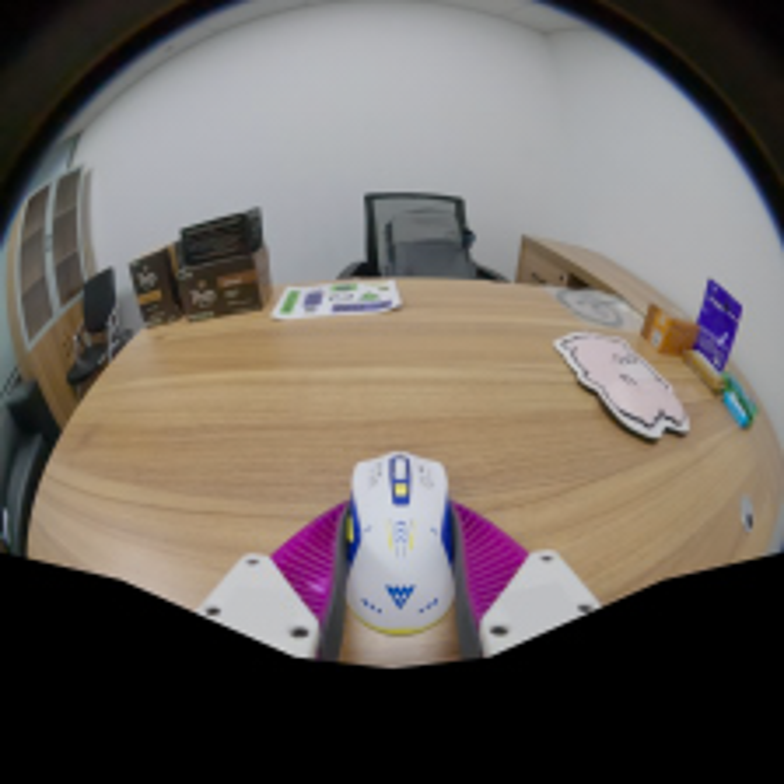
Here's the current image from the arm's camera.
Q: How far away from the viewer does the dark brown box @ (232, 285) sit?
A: Around 0.419 m.
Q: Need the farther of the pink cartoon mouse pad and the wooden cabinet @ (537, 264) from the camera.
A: The wooden cabinet.
